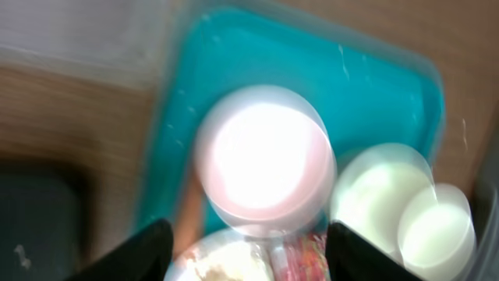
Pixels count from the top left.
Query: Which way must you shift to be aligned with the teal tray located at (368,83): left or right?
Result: right
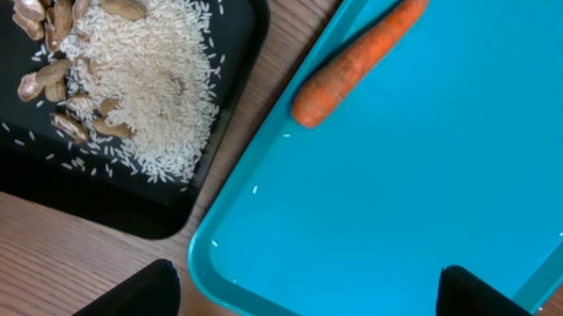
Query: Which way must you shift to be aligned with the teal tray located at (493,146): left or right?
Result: right
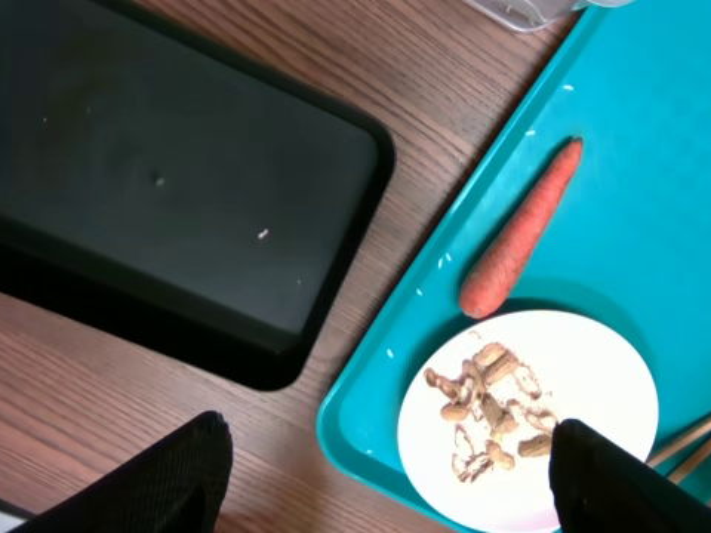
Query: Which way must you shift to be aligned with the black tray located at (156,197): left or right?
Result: left
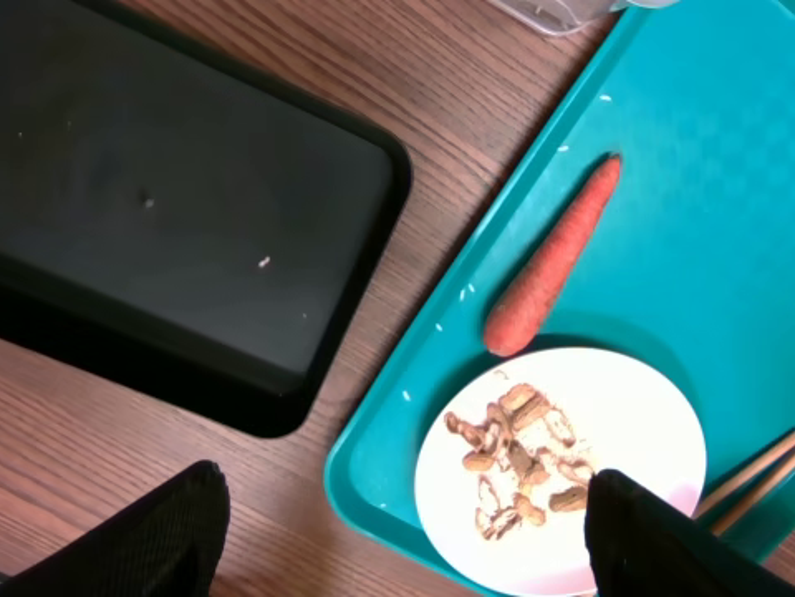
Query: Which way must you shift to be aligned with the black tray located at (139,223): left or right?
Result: left
